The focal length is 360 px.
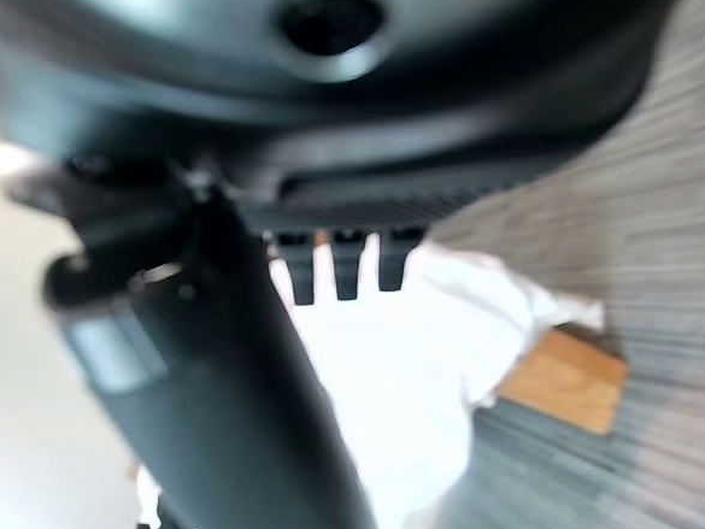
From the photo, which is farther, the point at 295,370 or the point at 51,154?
the point at 295,370

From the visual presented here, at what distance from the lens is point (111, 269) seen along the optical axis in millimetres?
59

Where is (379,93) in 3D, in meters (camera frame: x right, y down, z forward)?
(0.004, -0.023, 0.051)

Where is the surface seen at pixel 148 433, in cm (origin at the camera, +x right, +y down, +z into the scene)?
(-3.7, 3.1, 6.5)

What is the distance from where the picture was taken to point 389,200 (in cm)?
6.7

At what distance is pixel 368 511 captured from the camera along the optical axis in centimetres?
9.7

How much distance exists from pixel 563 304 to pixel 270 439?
595 millimetres

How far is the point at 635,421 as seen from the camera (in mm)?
701

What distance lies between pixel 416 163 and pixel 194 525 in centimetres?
8.8

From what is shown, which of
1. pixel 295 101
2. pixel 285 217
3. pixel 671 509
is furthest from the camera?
pixel 671 509

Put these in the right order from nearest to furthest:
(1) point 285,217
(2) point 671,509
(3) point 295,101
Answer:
(3) point 295,101 < (1) point 285,217 < (2) point 671,509

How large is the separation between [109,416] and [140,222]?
0.119 feet

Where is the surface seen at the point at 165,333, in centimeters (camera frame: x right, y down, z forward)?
(-3.1, 1.1, 5.9)

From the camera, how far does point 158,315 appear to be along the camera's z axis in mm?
58

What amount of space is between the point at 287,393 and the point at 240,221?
0.119ft

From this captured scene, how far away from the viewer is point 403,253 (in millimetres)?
136

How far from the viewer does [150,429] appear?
0.06 metres

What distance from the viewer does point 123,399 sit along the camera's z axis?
0.06m

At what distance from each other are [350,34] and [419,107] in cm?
1.3

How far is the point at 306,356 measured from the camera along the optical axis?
0.08 meters

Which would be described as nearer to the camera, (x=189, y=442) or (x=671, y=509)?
(x=189, y=442)
